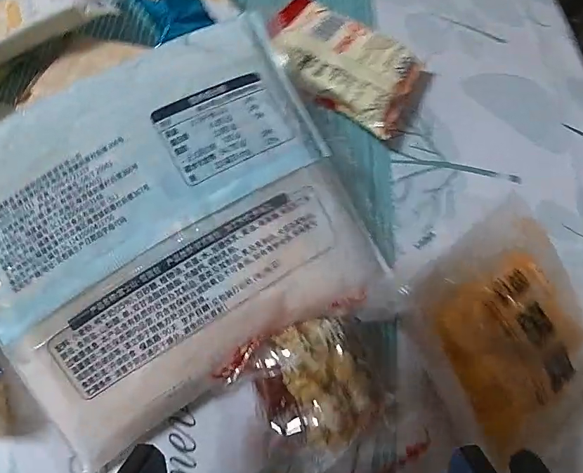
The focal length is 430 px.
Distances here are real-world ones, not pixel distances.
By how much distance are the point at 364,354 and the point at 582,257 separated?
0.561 feet

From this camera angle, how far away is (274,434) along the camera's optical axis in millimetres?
160

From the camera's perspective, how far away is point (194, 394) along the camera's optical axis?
14.4cm

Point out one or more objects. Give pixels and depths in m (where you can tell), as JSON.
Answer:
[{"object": "orange snack pack", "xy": [509, 341], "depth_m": 0.148}, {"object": "small clear nut packet", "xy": [319, 397]}, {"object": "flat box", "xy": [17, 32], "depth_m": 0.150}, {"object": "large white-and-blue pack", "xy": [165, 229], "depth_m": 0.136}]

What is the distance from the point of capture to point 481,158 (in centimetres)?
22.3

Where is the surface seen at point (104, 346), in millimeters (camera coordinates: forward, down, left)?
(128, 33, 61)

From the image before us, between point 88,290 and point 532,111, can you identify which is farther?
point 532,111

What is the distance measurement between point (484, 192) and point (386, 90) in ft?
0.245

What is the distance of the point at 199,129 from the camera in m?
0.143

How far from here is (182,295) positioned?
0.137 metres

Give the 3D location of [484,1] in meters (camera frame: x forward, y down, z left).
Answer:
(0.276, -0.192, -0.142)

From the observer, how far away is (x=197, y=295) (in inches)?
5.47

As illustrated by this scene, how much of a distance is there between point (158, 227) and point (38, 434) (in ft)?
0.325

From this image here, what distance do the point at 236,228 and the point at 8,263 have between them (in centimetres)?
7.7

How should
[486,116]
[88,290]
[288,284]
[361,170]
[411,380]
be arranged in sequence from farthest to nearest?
[486,116] → [361,170] → [411,380] → [288,284] → [88,290]

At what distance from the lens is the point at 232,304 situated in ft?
0.468

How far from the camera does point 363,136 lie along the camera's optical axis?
20.9cm

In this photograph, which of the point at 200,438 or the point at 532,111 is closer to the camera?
the point at 200,438
